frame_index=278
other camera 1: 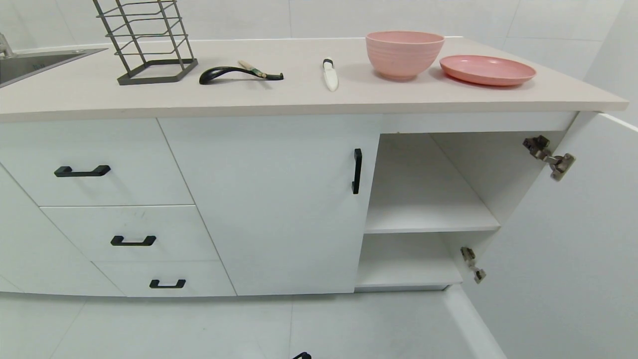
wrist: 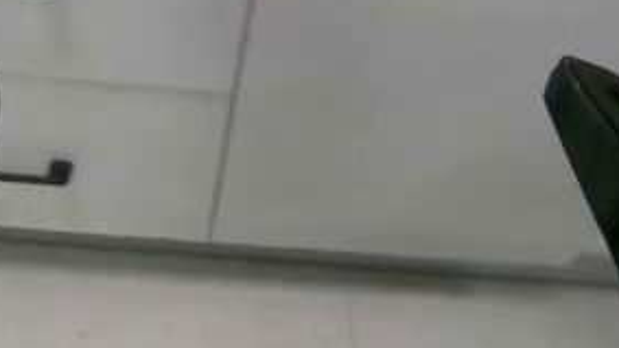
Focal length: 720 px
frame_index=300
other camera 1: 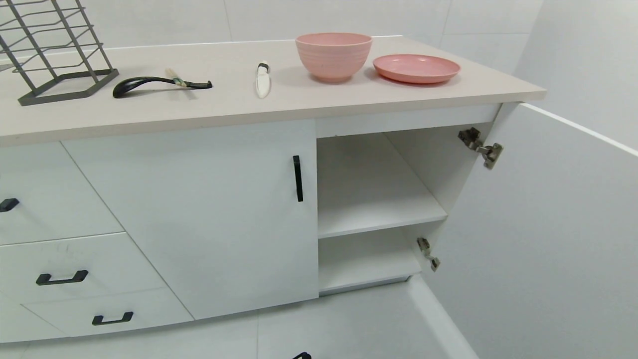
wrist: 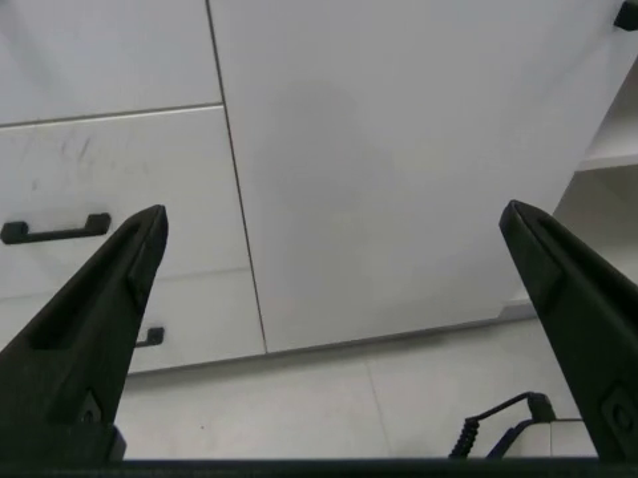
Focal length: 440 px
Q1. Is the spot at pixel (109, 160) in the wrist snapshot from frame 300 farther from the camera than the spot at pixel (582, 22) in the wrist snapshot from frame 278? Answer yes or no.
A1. no

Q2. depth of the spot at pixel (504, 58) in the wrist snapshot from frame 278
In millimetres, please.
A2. 568 mm

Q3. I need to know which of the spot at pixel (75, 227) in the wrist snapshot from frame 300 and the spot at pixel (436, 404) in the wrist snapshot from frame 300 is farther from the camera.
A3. the spot at pixel (436, 404) in the wrist snapshot from frame 300

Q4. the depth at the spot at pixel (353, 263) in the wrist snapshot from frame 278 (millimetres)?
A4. 866 mm

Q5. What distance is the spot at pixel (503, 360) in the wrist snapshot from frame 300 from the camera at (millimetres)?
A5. 789 mm

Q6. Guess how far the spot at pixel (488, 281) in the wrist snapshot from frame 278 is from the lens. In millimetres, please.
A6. 902 mm

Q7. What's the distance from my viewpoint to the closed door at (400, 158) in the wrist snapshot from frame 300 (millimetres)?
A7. 453 mm

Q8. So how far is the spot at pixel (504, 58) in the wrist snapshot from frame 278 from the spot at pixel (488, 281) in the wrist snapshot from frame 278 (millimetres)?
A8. 403 mm

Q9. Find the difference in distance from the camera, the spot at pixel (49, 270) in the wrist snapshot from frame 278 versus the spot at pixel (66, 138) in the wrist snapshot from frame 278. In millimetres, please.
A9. 177 mm

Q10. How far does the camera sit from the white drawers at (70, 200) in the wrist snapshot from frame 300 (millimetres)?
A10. 421 mm

